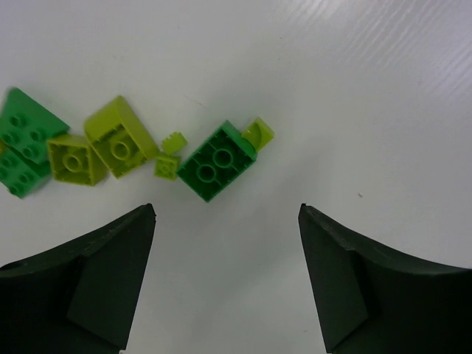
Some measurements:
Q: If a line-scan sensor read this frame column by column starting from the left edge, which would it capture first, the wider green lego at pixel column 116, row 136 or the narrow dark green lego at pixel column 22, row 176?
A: the narrow dark green lego
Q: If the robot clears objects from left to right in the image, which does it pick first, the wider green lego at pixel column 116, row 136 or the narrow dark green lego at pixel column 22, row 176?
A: the narrow dark green lego
